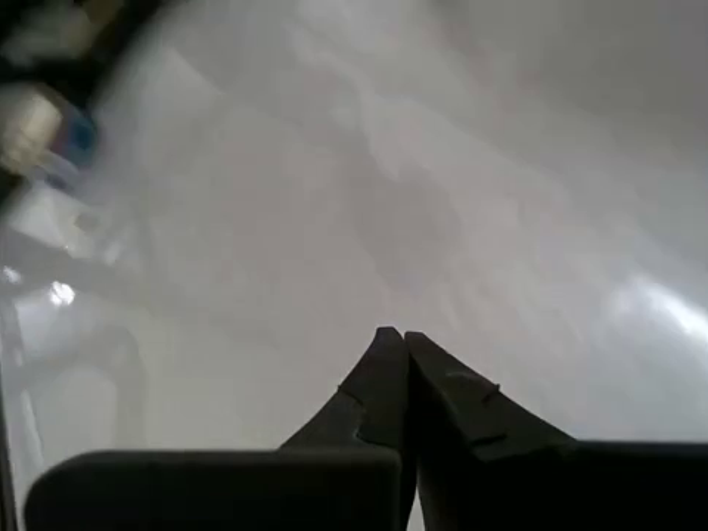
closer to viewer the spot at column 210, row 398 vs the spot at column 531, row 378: the spot at column 531, row 378
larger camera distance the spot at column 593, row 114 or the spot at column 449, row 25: the spot at column 449, row 25
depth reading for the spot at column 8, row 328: 42 cm
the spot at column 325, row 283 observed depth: 26 cm
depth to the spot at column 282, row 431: 24 cm
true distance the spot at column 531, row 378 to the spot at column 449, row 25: 21 cm
